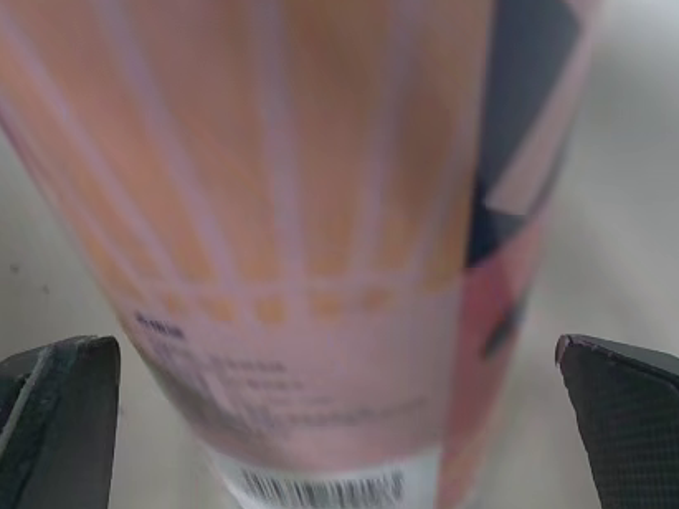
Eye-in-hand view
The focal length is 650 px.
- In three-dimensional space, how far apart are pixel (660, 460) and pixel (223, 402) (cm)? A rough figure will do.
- 5 cm
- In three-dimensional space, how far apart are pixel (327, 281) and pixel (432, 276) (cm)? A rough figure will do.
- 1 cm
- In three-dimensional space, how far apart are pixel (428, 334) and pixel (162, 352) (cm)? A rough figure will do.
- 3 cm
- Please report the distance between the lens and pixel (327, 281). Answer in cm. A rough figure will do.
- 6 cm
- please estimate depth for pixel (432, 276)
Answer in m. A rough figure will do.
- 0.07 m
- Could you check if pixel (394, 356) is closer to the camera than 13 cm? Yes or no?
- yes
